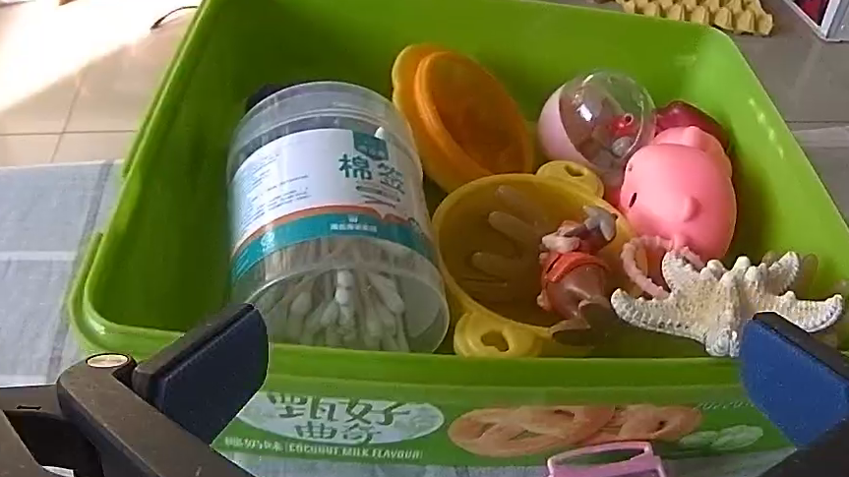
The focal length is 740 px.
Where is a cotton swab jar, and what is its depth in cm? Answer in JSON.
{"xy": [329, 212], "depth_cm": 20.6}
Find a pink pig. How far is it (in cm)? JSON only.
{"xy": [678, 197], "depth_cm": 27.2}
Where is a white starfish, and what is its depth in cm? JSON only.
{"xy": [718, 295], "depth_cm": 21.0}
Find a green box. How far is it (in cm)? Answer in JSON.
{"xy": [155, 173], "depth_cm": 22.5}
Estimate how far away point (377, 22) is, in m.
0.336
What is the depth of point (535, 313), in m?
0.248
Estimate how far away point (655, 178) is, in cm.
28.1
